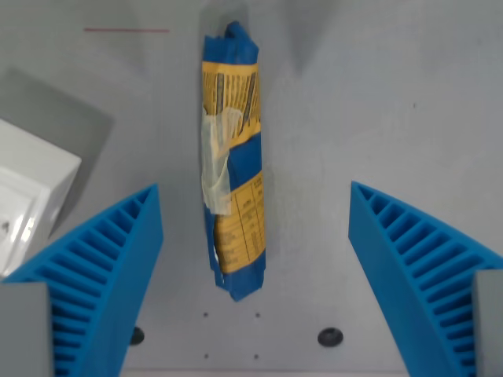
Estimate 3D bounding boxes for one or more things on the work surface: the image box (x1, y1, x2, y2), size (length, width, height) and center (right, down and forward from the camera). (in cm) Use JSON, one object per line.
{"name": "blue and yellow packet", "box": [202, 22, 266, 301], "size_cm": [15.0, 3.3, 3.6], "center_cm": [-1.1, -1.1, 26.9]}

